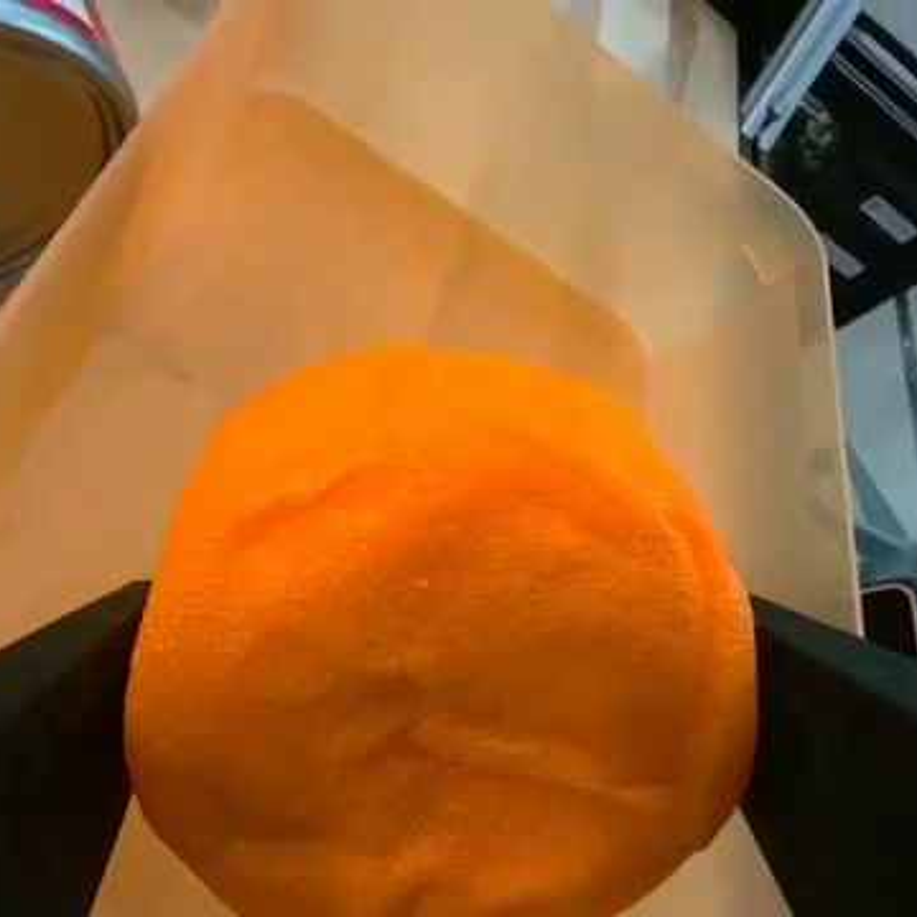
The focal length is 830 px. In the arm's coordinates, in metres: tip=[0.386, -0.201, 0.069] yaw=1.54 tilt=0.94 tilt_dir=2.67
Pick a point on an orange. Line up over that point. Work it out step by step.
Orange: pixel (436, 640)
Where the gripper would land: (429, 609)
Error right in the image ≈ -0.017 m
Error up in the image ≈ -0.012 m
Image right, in the arm's axes = (cos(yaw), sin(yaw)) = (cos(1.54), sin(1.54)) = (0.031, 1.000)
Image up, in the arm's axes = (-sin(yaw), cos(yaw)) = (-1.000, 0.031)
Move = error right × image right + error up × image up = -0.017 × (0.031, 1.000) + (-0.012) × (-1.000, 0.031) = (0.011, -0.017) m
Target = tip + move = (0.386, -0.201) + (0.011, -0.017) = (0.397, -0.218) m
Length of the move = √(0.011² + (-0.017)²) = 0.02025 m
Lined up before the move (within 0.02 m)? 0.02025 ≥ 0.02, so no
